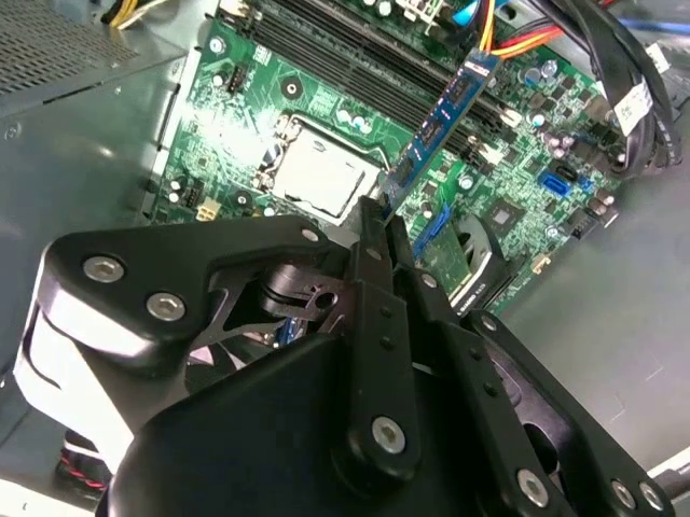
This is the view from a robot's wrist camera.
Can you tell how far pixel (625, 88) is from the camera? (in centimetres) Return JSON. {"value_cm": 15.8}
what is distance of pixel (595, 126) to the camera
(in centimetres) Return JSON. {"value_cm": 23.4}
Who is nearer to the camera, pixel (99, 381) or pixel (617, 341)? Return JSON. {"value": "pixel (99, 381)"}
What's the camera depth reading for pixel (607, 265)? (in centimetres) Return JSON. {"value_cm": 24.0}
How far away from the viewer does pixel (214, 213) sit? (in centimetres) Return JSON. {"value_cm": 27.3}
From where this photo was taken, how far away is pixel (672, 173)? (in centimetres) Return JSON. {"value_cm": 22.6}
Length of the straight line joining pixel (617, 341) and pixel (607, 265)? (in centimetres) Return JSON. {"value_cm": 4.7}
